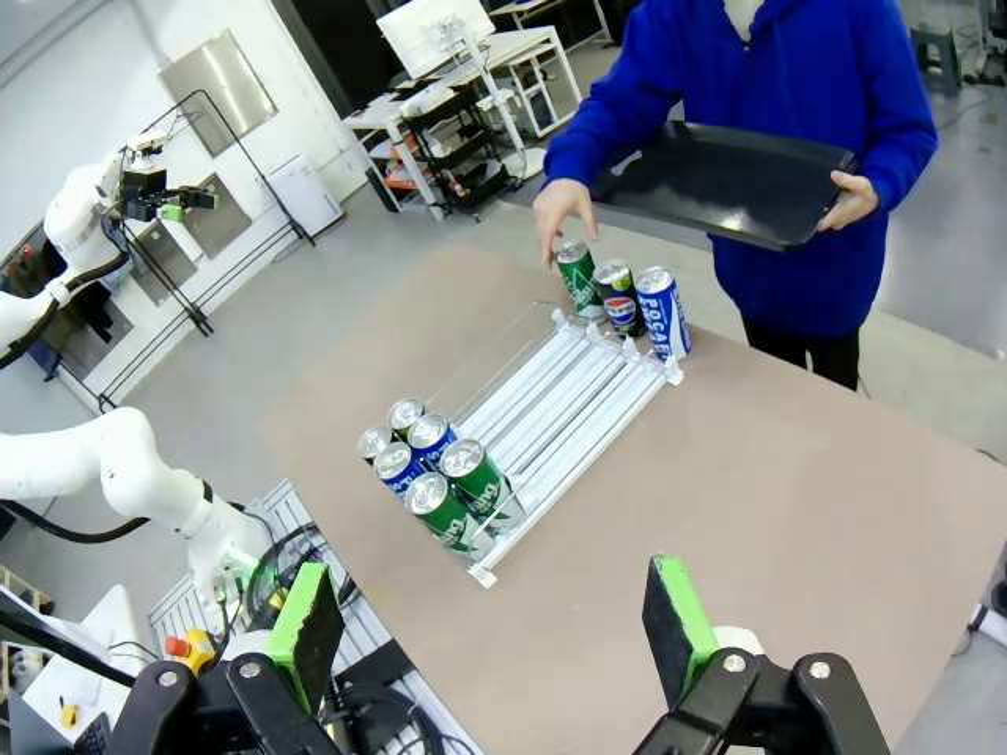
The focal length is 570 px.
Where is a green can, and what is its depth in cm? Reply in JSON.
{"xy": [466, 464], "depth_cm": 60.7}
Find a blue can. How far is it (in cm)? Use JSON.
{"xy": [397, 467], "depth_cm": 64.8}
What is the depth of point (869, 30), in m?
0.511
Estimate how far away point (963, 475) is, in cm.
48.9
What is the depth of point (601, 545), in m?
0.641
